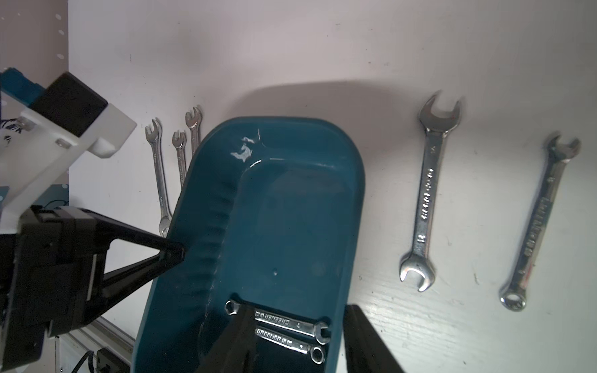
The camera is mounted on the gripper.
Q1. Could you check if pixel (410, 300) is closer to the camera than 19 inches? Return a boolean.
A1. True

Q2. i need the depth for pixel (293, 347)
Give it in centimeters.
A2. ~18.9 centimeters

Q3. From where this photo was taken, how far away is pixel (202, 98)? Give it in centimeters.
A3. ~29.8 centimeters

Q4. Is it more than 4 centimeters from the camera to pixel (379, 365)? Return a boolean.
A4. True

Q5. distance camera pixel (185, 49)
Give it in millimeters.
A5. ~311 millimeters

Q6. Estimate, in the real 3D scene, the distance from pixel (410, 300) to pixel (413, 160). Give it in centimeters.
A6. ~11.2 centimeters

